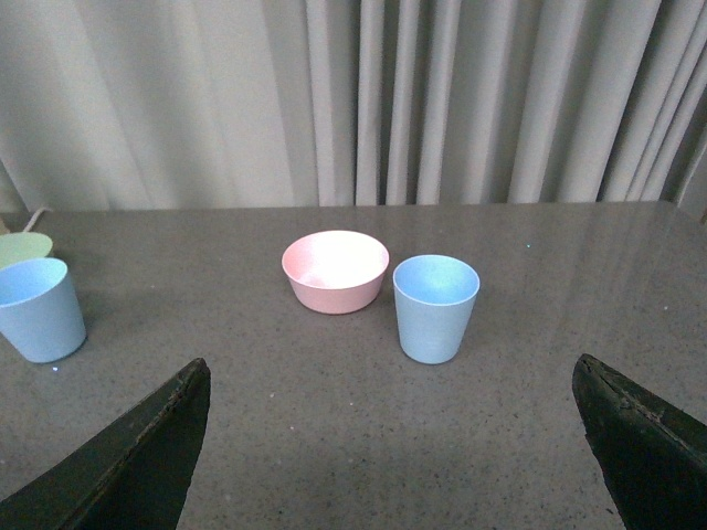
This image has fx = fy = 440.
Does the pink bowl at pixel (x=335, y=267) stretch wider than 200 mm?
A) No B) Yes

A) No

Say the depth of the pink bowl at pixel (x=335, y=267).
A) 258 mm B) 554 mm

B) 554 mm

